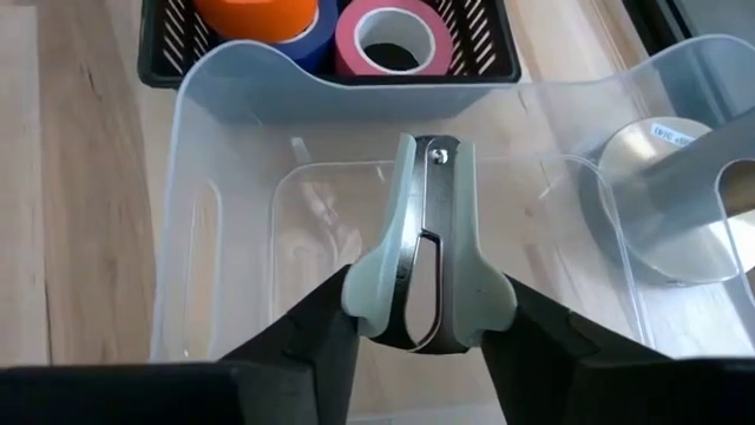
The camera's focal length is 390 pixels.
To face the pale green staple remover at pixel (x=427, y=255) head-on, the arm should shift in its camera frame up.
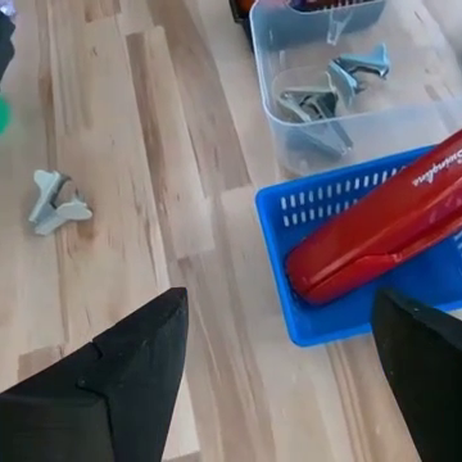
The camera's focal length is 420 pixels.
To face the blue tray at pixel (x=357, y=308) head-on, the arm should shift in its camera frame down.
